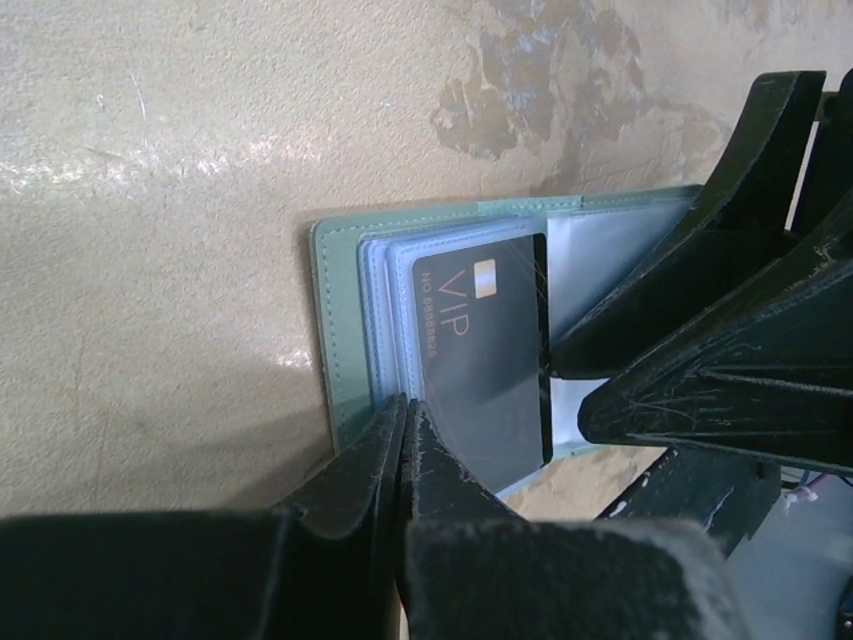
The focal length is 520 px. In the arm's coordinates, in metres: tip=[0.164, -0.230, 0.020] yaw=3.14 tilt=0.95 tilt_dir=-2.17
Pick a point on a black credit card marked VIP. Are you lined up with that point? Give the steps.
Black credit card marked VIP: pixel (479, 352)
Going straight down, the gripper lands at: (385, 402)
Gap right in the picture ≈ 0.025 m
Gap up in the picture ≈ 0.014 m
Picture right, in the arm's axes = (cos(yaw), sin(yaw)) = (cos(3.14), sin(3.14)) = (-1.000, 0.002)
Picture up, in the arm's axes = (-sin(yaw), cos(yaw)) = (-0.002, -1.000)
Move = gap right · picture right + gap up · picture up = 0.025 · (-1.000, 0.002) + 0.014 · (-0.002, -1.000) = (-0.025, -0.014) m
New position = tip + move = (0.164, -0.230) + (-0.025, -0.014) = (0.139, -0.244) m
Length of the move = √((-0.025)² + (-0.014)²) = 0.029 m
Lined up (within 0.02 m)? 0.029 ≥ 0.02, so no
